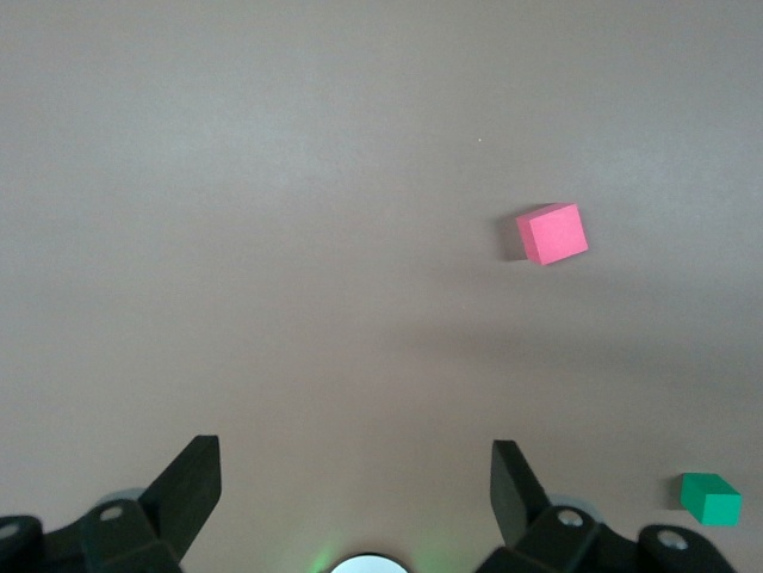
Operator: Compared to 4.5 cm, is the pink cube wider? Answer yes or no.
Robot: yes
